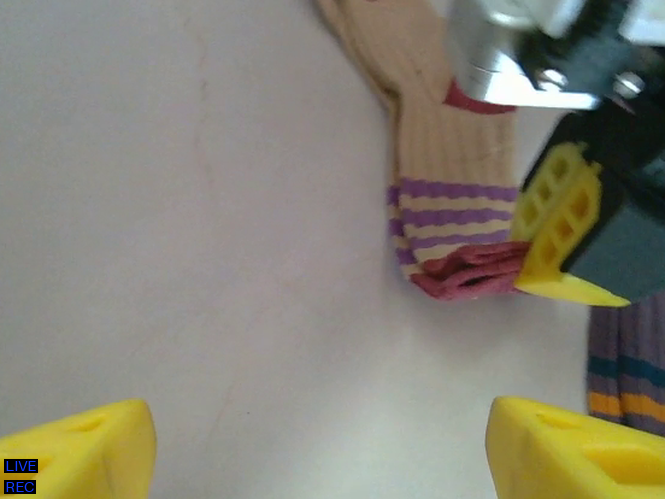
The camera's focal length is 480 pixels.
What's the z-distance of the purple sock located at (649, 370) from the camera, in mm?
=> The range from the camera to the purple sock located at (649, 370) is 239mm.
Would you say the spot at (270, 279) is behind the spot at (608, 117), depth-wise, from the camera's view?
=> Yep.
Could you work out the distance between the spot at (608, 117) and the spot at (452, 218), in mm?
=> A straight line from the spot at (608, 117) to the spot at (452, 218) would be 109mm long.
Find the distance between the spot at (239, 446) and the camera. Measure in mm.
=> The distance from the camera to the spot at (239, 446) is 187mm.
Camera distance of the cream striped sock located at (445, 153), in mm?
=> The range from the camera to the cream striped sock located at (445, 153) is 291mm.
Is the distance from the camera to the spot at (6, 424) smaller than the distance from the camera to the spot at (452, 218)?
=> Yep.
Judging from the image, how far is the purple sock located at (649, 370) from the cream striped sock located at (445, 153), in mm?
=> In the real scene, the purple sock located at (649, 370) and the cream striped sock located at (445, 153) are separated by 157mm, point to point.
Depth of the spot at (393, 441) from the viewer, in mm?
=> The distance between the lens and the spot at (393, 441) is 201mm.
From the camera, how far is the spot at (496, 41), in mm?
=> The camera depth at the spot at (496, 41) is 115mm.
